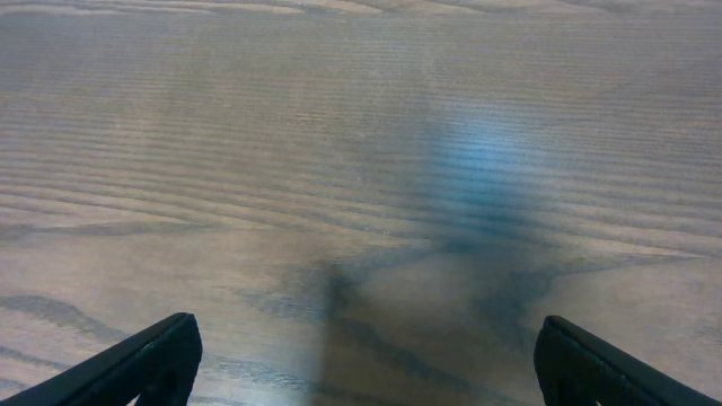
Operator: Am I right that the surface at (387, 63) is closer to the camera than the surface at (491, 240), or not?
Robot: no
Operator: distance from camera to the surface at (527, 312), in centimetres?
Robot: 17.6 cm
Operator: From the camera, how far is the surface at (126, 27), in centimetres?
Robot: 29.9 cm
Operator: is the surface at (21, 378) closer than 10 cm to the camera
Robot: no
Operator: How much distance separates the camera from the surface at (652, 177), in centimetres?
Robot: 20.0 cm
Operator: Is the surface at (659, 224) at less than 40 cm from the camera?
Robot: yes
